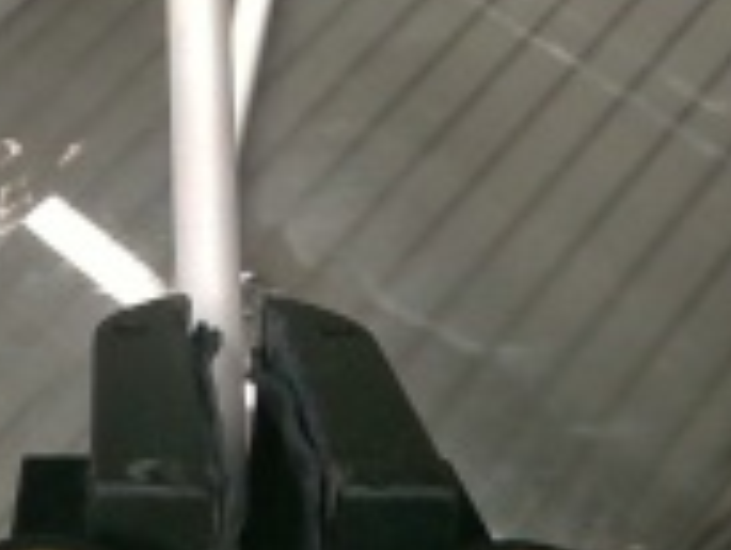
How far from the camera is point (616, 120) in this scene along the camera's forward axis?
22.4 centimetres

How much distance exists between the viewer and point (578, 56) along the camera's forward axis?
22.9 cm

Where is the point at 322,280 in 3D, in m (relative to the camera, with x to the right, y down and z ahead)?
(-0.008, 0.001, 0.204)

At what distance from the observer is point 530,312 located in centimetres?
20.7

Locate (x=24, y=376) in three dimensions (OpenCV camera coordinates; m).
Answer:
(-0.058, 0.017, 0.189)

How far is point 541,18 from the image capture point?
0.23m

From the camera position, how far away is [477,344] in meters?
0.20

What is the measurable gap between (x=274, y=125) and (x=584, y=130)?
0.181ft

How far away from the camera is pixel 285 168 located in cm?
21.1

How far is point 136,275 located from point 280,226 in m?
0.03

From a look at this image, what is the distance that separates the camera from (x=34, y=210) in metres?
0.20

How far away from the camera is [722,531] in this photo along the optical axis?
196mm
